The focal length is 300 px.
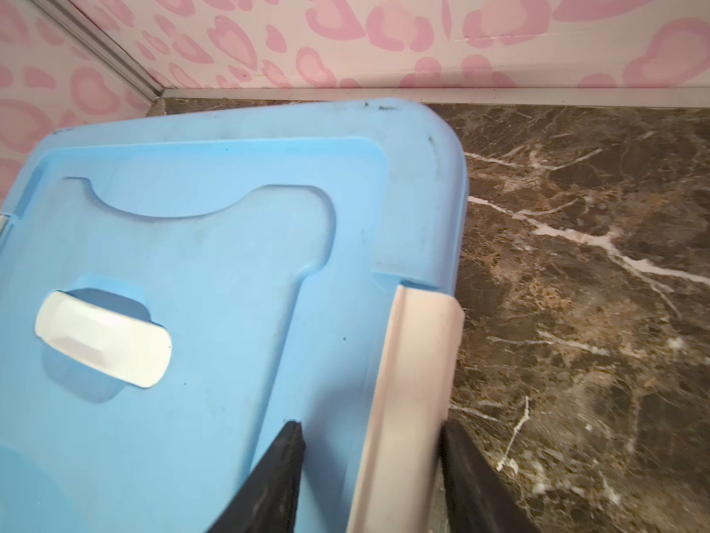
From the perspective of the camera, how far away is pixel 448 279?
0.09 meters

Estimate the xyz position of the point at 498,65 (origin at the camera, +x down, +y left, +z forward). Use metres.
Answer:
(-0.198, -0.151, 0.307)

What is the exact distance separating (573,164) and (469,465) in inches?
11.11

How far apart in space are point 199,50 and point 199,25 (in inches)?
2.21

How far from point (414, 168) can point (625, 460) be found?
0.24 metres

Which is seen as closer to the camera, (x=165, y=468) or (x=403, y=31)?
(x=165, y=468)

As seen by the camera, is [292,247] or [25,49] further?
[25,49]

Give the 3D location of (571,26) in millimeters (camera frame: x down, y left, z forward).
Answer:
(-196, -189, 251)

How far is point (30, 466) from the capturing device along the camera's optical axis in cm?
14.8

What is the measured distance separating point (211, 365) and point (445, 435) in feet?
0.30

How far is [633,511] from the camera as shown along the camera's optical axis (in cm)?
18.2

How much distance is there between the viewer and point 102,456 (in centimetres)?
13.1

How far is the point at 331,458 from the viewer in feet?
0.29

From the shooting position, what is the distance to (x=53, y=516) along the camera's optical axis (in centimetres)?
13.5

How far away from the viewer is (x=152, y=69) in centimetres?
57.5

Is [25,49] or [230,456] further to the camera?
[25,49]

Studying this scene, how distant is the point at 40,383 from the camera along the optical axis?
0.16 metres
